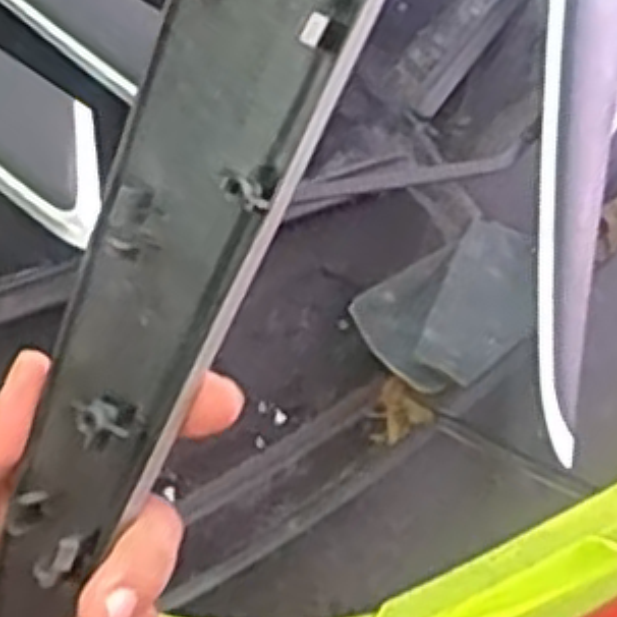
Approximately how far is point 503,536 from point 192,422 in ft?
0.98

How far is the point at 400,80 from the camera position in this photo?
2.410 feet

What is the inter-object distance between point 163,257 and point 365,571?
275 millimetres

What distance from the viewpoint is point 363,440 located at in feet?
2.15

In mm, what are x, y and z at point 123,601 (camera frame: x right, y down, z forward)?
(-49, 77, 321)

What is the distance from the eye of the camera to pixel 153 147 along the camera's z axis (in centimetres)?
33.7

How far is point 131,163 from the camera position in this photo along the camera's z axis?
0.34m

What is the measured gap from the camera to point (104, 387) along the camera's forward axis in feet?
1.14

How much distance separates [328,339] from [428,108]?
0.16m

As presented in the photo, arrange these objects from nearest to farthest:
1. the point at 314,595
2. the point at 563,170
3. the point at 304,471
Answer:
the point at 314,595 < the point at 304,471 < the point at 563,170

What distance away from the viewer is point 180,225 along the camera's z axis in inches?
13.32

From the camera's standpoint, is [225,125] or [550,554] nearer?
[225,125]

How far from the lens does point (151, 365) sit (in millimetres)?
348

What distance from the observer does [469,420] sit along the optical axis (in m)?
0.63

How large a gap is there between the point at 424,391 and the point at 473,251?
105 millimetres

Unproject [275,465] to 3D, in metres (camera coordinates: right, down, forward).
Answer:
(-0.017, 0.081, 0.632)

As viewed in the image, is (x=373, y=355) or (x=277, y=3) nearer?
(x=277, y=3)

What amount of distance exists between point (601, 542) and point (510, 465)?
58mm

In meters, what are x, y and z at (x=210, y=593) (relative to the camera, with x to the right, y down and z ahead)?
(-0.043, 0.125, 0.539)

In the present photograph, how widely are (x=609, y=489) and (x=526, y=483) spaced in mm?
43

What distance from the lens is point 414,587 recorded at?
57.2 cm

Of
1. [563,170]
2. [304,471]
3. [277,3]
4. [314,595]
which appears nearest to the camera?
[277,3]

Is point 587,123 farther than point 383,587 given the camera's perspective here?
Yes
